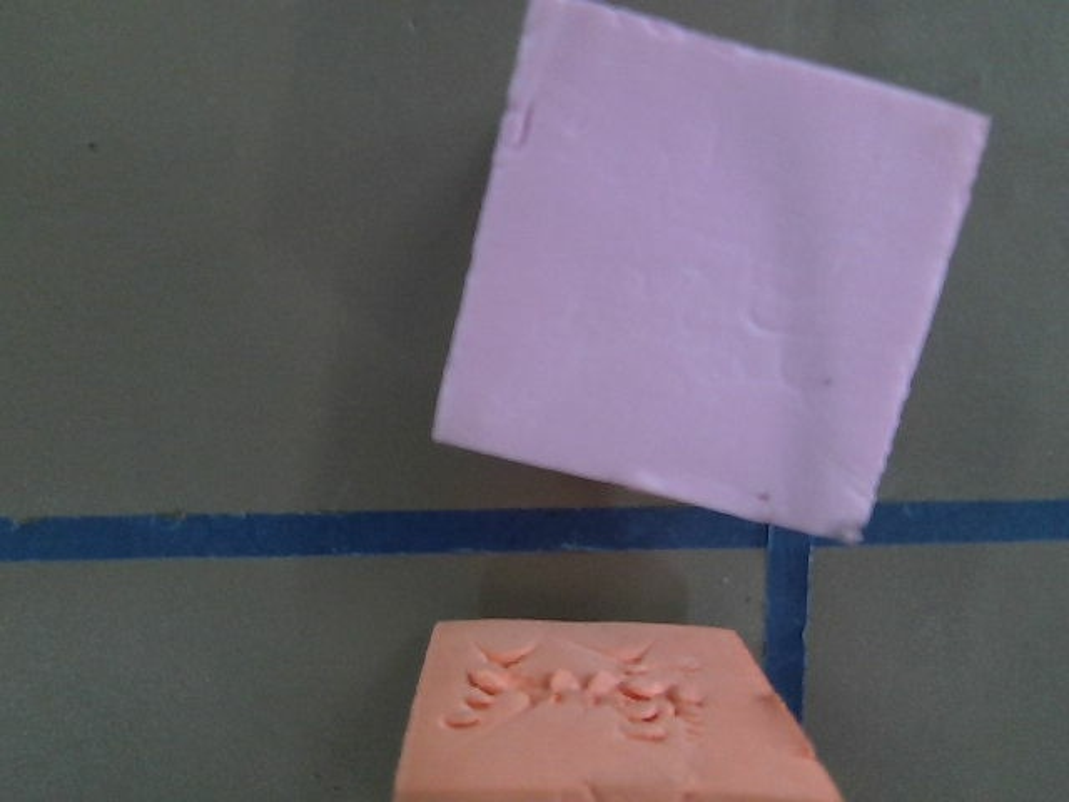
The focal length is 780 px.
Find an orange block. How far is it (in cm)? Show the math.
Location: (531, 710)
Opposite edges: (411, 710), (787, 710)
Size in the image = 787 - 411 = 376 px
Real size: about 5.8 cm
Depth = focal length * real size / size in the image = 780 * 5.8 / 376 = 12.0 cm
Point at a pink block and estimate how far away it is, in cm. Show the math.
Location: (722, 221)
Opposite edges: (483, 213), (929, 324)
Size in the image = sqrt((929 - 483)^2 + (324 - 213)^2) = 460 px
Real size: about 6.1 cm
Depth = focal length * real size / size in the image = 780 * 6.1 / 460 = 10.3 cm
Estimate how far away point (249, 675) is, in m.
0.172
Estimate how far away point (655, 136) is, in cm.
9.9
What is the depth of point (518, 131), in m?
0.098
